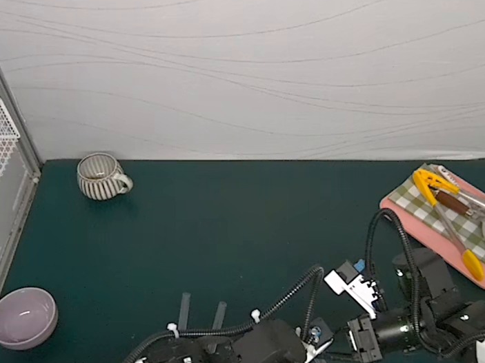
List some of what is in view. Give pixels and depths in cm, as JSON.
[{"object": "yellow handled metal tongs", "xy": [432, 184], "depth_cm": 116.4}, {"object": "pink plastic tray", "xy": [478, 190], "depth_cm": 117.2}, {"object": "striped ceramic cup", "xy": [101, 178], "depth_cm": 110.6}, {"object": "purple bowl", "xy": [25, 318], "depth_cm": 93.8}]
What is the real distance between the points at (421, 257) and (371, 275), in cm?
8.5
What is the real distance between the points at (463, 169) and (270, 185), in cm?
49.1
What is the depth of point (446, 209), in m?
1.141
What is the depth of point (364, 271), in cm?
73.8
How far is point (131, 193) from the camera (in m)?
1.146
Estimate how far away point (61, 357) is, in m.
0.946
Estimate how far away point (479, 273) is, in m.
1.002
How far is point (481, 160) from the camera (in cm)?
128.3
